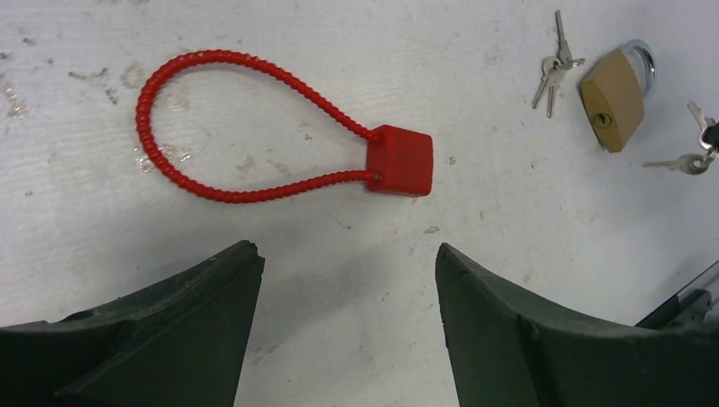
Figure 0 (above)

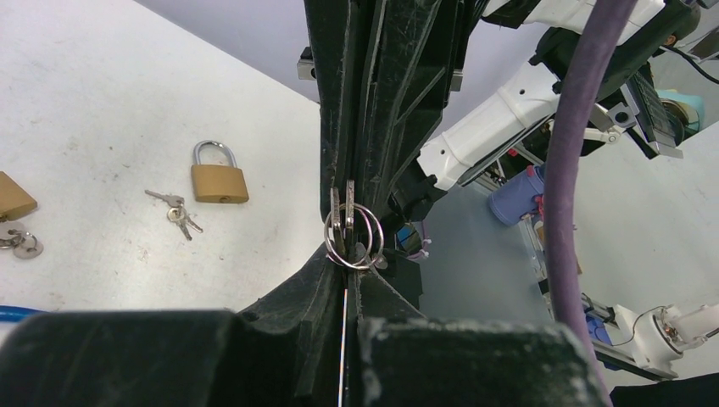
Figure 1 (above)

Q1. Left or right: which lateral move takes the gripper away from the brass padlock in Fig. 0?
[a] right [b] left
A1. b

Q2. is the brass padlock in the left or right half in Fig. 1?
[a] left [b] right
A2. a

